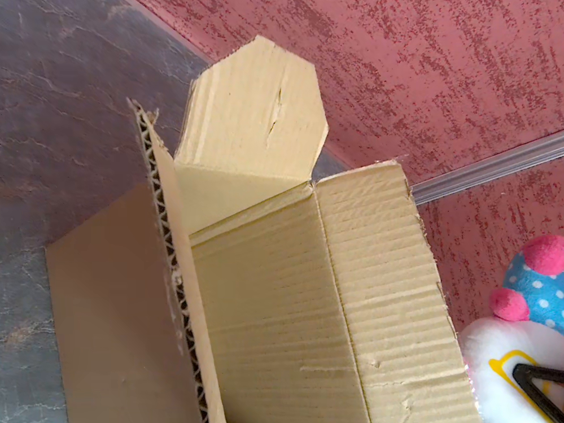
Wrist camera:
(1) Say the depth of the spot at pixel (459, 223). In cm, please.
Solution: 86.3 centimetres
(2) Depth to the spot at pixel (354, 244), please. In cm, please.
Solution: 27.6 centimetres
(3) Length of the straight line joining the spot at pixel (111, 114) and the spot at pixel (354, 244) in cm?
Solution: 25.6 centimetres
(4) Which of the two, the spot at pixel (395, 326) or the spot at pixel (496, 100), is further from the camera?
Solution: the spot at pixel (496, 100)
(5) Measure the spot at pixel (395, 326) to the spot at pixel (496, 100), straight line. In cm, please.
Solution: 54.2 centimetres
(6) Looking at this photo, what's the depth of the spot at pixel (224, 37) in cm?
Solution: 51.6 centimetres
